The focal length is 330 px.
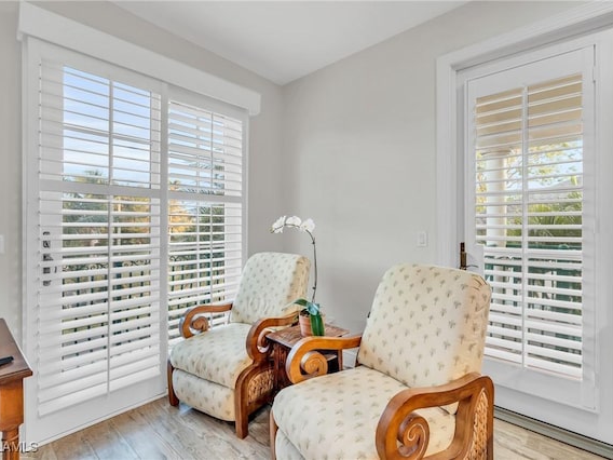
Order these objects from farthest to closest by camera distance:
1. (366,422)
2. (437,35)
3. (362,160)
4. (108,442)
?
(362,160) → (437,35) → (108,442) → (366,422)

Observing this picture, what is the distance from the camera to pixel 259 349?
2065 mm

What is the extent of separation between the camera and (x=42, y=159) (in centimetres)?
192

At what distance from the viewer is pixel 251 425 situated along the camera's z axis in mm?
2077

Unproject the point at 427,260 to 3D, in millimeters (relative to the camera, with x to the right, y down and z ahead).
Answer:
(894, 225, 2449)

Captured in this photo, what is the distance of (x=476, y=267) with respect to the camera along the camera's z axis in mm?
2250

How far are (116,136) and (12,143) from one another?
0.53 meters

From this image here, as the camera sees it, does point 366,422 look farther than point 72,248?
No

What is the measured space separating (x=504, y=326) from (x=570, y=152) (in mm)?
1117

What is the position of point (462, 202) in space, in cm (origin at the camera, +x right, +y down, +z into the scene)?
(110, -19, 234)

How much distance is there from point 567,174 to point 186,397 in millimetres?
2692

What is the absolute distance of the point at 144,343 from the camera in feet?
7.63

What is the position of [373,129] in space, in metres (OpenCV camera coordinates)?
(0.56, -0.84, 2.77)

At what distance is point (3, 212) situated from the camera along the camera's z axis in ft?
6.10

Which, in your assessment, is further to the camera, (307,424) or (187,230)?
(187,230)

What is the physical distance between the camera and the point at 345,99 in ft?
9.79

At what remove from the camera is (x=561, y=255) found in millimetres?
1916

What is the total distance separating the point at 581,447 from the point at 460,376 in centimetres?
108

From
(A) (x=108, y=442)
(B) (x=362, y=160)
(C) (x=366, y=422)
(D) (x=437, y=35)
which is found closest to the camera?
(C) (x=366, y=422)

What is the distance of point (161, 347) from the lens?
8.02 ft

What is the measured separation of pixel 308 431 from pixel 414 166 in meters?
1.93

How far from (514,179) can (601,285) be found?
0.74 meters

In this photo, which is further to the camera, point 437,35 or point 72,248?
point 437,35
